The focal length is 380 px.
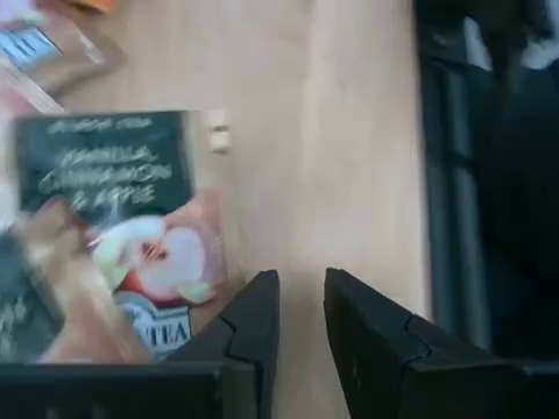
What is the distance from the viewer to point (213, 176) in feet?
0.324

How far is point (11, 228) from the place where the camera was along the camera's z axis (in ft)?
0.275

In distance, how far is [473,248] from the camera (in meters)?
0.118

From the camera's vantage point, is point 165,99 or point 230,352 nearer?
point 230,352

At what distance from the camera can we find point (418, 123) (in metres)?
0.128

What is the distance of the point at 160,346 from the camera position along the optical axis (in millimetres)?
86

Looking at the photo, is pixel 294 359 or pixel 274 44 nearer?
pixel 294 359

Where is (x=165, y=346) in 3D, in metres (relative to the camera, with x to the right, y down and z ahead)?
(-0.027, 0.032, 0.086)

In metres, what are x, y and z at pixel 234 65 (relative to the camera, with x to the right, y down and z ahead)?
(-0.015, -0.046, 0.122)

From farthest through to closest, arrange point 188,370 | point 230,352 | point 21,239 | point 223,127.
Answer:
point 223,127 → point 21,239 → point 230,352 → point 188,370

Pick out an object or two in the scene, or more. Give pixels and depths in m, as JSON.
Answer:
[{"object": "beige sachet", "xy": [138, 221], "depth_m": 0.089}]

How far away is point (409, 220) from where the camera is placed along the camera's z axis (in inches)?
4.58

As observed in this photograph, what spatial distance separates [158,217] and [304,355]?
0.051 meters

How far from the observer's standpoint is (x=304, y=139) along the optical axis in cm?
11.8

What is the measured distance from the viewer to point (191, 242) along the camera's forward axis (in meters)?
0.091

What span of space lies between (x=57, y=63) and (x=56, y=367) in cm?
10.6

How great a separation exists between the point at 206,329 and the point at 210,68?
0.280 feet

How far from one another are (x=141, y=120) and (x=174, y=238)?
32mm
